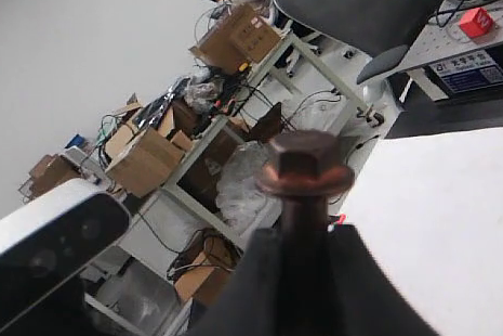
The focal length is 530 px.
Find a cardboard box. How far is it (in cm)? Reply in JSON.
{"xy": [148, 159], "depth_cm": 226.1}
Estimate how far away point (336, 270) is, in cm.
9.4
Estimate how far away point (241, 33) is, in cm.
241.8
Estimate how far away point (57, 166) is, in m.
3.335
